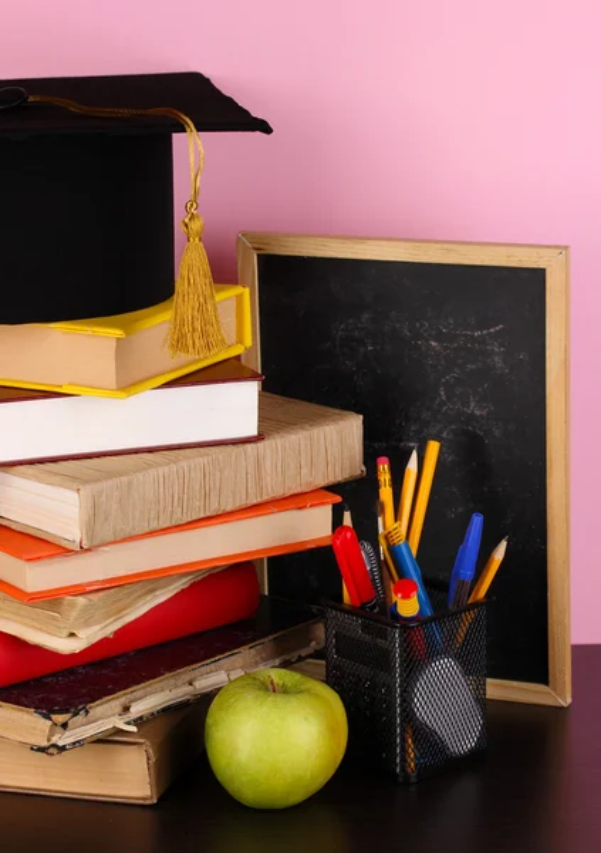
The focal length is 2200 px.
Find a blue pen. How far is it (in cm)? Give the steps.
Position in the image: (465, 563)
Edge pixels: (453, 609), (478, 512)
Apparent size = √((478 − 453)² + (609 − 512)²) = 100 px
Real size ≈ 5.7 cm
Depth = focal length × real size ÷ apparent size = 2200 × 5.7 ÷ 100 = 125.4 cm
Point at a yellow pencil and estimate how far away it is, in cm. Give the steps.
Position in the image: (424, 495)
Edge pixels: (414, 556), (434, 441)
Apparent size = √((434 − 414)² + (556 − 441)²) = 117 px
Real size ≈ 6.8 cm
Depth = focal length × real size ÷ apparent size = 2200 × 6.8 ÷ 117 = 127.9 cm
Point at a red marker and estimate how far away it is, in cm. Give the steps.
Position in the image: (354, 569)
Edge pixels: (340, 528), (367, 609)
Apparent size = √((367 − 340)² + (609 − 528)²) = 85 px
Real size ≈ 4.9 cm
Depth = focal length × real size ÷ apparent size = 2200 × 4.9 ÷ 85 = 126.8 cm
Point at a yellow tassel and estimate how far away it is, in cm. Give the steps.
Position in the image: (195, 263)
Edge pixels: (130, 110), (215, 354)
Apparent size = √((215 − 130)² + (354 − 110)²) = 258 px
Real size ≈ 14.3 cm
Depth = focal length × real size ÷ apparent size = 2200 × 14.3 ÷ 258 = 121.9 cm
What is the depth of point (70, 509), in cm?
118.1
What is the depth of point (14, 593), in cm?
119.4
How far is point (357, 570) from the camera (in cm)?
125.4
